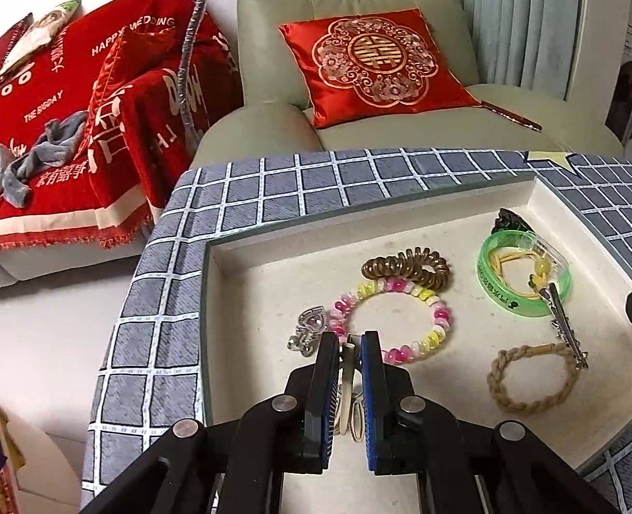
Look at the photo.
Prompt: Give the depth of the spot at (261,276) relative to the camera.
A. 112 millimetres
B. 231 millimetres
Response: B.

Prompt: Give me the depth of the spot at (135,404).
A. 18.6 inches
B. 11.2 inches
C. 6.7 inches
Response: C.

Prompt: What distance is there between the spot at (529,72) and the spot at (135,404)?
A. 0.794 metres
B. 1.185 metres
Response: B.

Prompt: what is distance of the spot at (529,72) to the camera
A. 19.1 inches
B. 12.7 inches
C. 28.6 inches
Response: C.

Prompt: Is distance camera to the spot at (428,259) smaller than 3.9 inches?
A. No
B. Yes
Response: A.

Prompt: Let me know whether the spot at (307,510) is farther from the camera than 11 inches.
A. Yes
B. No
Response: B.

